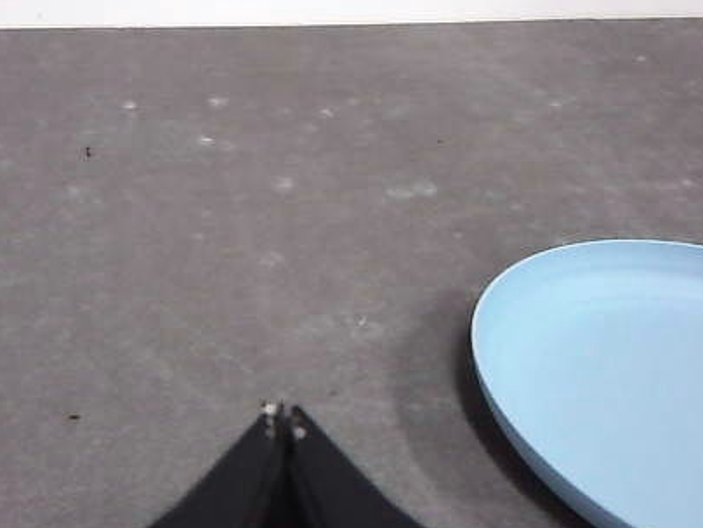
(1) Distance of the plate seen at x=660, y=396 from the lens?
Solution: Approx. 32.8 centimeters
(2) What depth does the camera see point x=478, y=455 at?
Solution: Approx. 29.6 centimeters
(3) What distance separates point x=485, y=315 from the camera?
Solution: Approx. 33.1 centimeters
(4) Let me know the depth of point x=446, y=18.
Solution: Approx. 80.9 centimeters
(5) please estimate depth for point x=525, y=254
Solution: Approx. 42.8 centimeters
